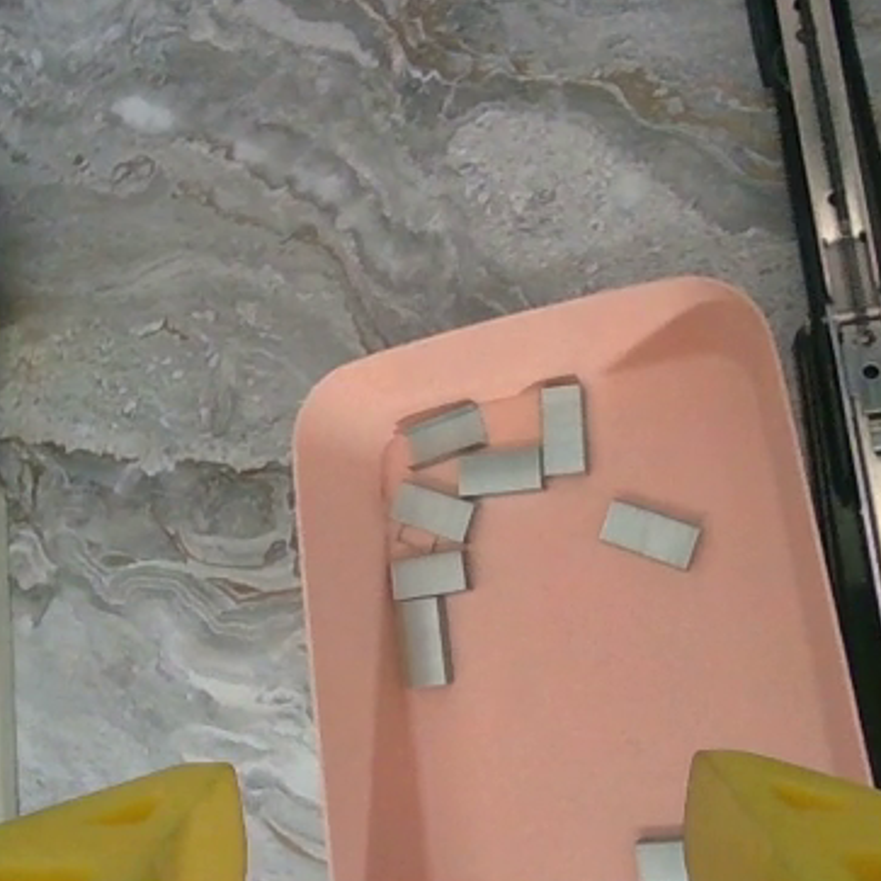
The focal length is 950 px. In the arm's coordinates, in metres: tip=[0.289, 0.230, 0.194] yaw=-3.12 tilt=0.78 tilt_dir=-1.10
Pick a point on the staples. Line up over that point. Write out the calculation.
Staples: at (433, 510)
Where the gripper would land: (729, 724)
Offset right in the image ~ -0.081 m
Offset up in the image ~ 0.063 m
Image right, in the arm's axes = (cos(yaw), sin(yaw)) = (cos(-3.12), sin(-3.12)) = (-1.000, -0.022)
Image up, in the arm's axes = (-sin(yaw), cos(yaw)) = (0.022, -1.000)
Move = offset right * image right + offset up * image up = -0.081 * (-1.000, -0.022) + 0.063 * (0.022, -1.000) = (0.082, -0.061) m
Target = tip + move = (0.289, 0.230) + (0.082, -0.061) = (0.371, 0.169) m
Distance to move = sqrt(0.082**2 + (-0.061)**2) = 0.102 m
Lined up already (within 0.02 m)? 0.102 >= 0.02, so no
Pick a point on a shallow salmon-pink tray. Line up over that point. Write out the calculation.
Shallow salmon-pink tray: at (311, 595)
Where the gripper would land: (729, 724)
Offset right in the image ~ -0.099 m
Offset up in the image ~ 0.035 m
Image right, in the arm's axes = (cos(yaw), sin(yaw)) = (cos(-3.12), sin(-3.12)) = (-1.000, -0.022)
Image up, in the arm's axes = (-sin(yaw), cos(yaw)) = (0.022, -1.000)
Move = offset right * image right + offset up * image up = -0.099 * (-1.000, -0.022) + 0.035 * (0.022, -1.000) = (0.100, -0.033) m
Target = tip + move = (0.289, 0.230) + (0.100, -0.033) = (0.389, 0.197) m
Distance to move = sqrt(0.100**2 + (-0.033)**2) = 0.105 m
Lined up already (within 0.02 m)? 0.105 >= 0.02, so no
